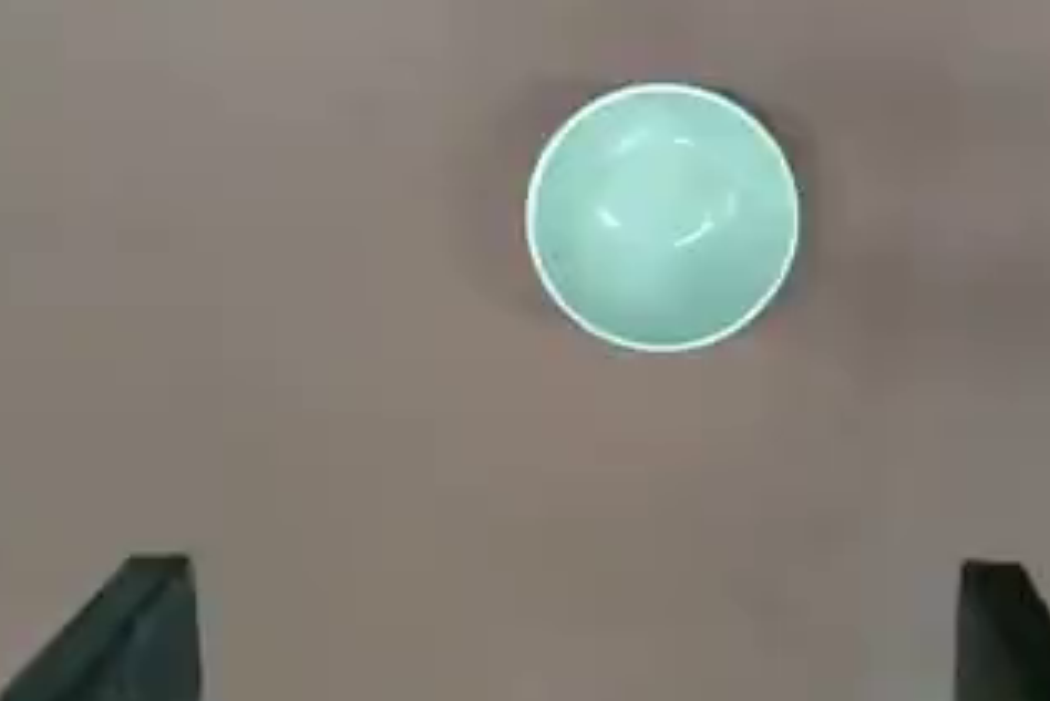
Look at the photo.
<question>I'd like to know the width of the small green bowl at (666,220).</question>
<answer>0.124 m</answer>
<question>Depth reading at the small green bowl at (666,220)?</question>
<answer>0.608 m</answer>
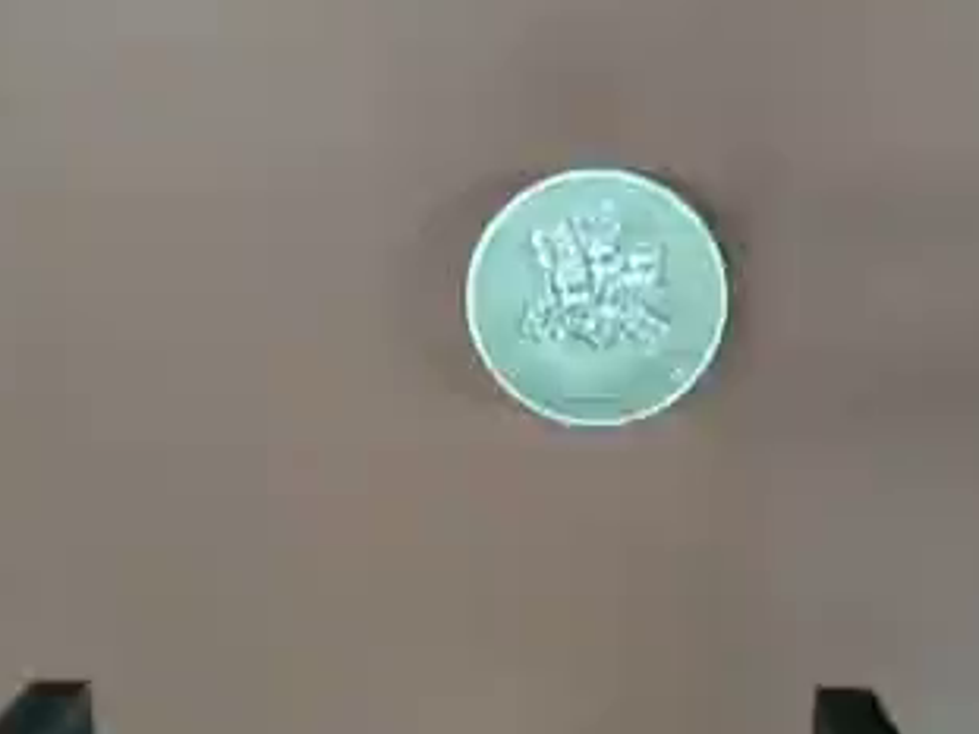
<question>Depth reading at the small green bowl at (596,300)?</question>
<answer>0.594 m</answer>
